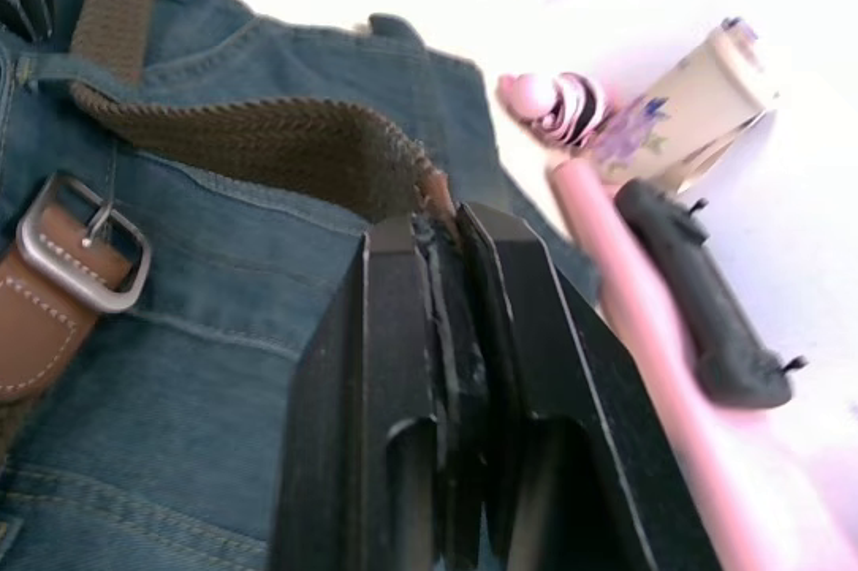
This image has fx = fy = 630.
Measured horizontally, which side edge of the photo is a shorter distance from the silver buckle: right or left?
Left.

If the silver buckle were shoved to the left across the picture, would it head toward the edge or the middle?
The edge.

